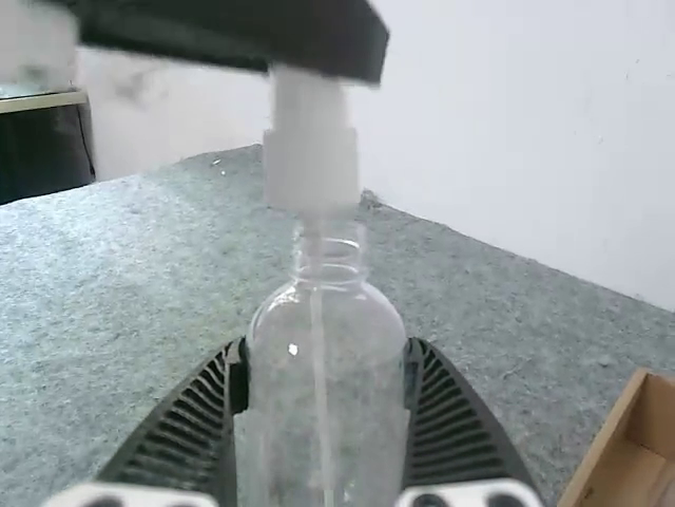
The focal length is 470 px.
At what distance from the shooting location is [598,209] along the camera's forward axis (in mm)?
421

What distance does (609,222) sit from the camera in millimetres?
418

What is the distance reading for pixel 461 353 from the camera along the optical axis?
0.34 m

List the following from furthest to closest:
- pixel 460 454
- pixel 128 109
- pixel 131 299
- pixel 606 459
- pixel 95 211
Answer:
pixel 128 109 > pixel 95 211 > pixel 131 299 > pixel 606 459 > pixel 460 454

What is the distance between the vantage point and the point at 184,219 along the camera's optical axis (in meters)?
0.48

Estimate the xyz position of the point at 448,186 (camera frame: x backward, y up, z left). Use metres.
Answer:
(-0.512, 0.073, -0.109)

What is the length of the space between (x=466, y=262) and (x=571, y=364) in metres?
0.14

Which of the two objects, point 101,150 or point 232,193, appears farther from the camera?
point 101,150

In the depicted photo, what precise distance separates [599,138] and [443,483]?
396 mm

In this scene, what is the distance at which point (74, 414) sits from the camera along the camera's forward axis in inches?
10.77

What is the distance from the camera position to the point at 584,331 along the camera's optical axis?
0.38m

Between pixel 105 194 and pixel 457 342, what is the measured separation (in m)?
0.40

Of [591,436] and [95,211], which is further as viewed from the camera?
[95,211]

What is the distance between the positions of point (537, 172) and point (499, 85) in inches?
3.46

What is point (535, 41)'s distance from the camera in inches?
15.86

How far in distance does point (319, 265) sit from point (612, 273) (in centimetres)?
39.8

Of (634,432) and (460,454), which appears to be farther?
(634,432)

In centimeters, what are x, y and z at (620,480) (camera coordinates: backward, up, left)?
(-25.9, -12.3, -14.9)

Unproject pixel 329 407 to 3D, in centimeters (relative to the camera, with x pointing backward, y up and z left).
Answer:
(-12.1, -3.9, 0.5)

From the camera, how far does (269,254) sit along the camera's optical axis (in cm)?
43.2

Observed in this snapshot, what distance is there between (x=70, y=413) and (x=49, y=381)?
3.3 cm

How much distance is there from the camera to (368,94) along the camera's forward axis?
0.54m

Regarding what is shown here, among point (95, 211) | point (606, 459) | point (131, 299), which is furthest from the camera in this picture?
point (95, 211)
